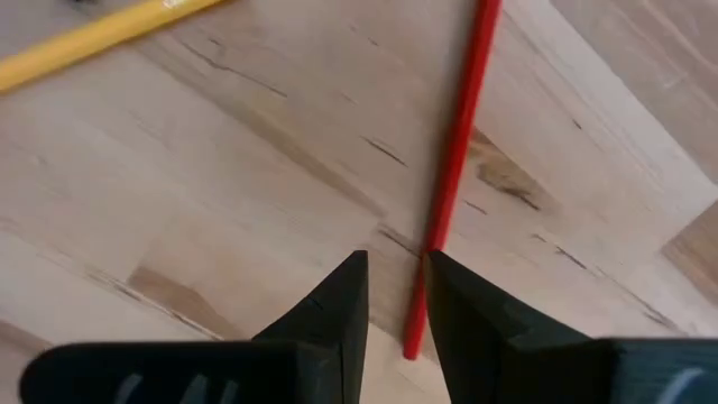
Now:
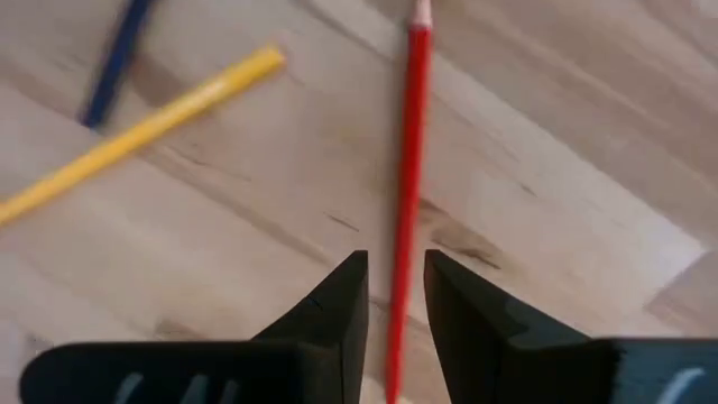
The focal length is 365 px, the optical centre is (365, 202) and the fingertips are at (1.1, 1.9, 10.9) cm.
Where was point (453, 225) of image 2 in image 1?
[500, 160]
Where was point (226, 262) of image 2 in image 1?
[238, 198]
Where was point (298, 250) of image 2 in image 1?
[331, 184]
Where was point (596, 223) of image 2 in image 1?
[634, 165]
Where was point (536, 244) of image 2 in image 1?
[577, 183]
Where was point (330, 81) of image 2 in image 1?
out of view
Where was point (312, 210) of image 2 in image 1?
[354, 135]
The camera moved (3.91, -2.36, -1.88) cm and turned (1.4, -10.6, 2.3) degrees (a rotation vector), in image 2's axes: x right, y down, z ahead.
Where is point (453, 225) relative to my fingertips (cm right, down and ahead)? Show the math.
In image 1: (500, 160)
Lens distortion: small
With the camera's turn undone = (500, 160) rotated by (-1.4, 10.6, -2.3) degrees = (581, 158)
Parallax in x = 581 - 453 = 128 px
Pixels from centre = 581 - 365 = 216 px
Depth = (focal length * move right - pixels from centre * move ahead) / parallax = (365 * 3.91 - 216 * (-1.88)) / 128 = (1427.15 - (-406.08)) / 128 = 1833.23 / 128 = 14.3 cm
Right of the camera = (x - centre x) * depth / focal length = (453 - 365) * 14.3 / 365 = 3.4 cm
Down from the camera = (y - centre y) * depth / focal length = (225 - 202) * 14.3 / 365 = 0.9 cm
Offset = (right, down, depth) - fingertips = (3.4, 0.9, 14.3) - (1.1, 1.9, 10.9) = (2.3, -1.0, 3.4) cm
Would closing now pinch that exact spot? no
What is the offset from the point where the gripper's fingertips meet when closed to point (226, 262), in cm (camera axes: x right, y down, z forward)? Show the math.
In image 1: (238, 198)
Lens distortion: small
With the camera's turn undone = (238, 198) rotated by (-1.4, 10.6, -2.3) degrees = (310, 210)
Parallax in x = 310 - 226 = 84 px
Pixels from centre = 310 - 365 = -55 px
Depth = (focal length * move right - pixels from centre * move ahead) / parallax = (365 * 3.91 - (-55) * (-1.88)) / 84 = (1427.15 - 103.4) / 84 = 1323.75 / 84 = 15.8 cm
Right of the camera = (x - centre x) * depth / focal length = (226 - 365) * 15.8 / 365 = -6.0 cm
Down from the camera = (y - centre y) * depth / focal length = (262 - 202) * 15.8 / 365 = 2.6 cm
Offset = (right, down, depth) - fingertips = (-6.0, 2.6, 15.8) - (1.1, 1.9, 10.9) = (-7.1, 0.7, 4.9) cm
Would closing now pinch that exact spot? no
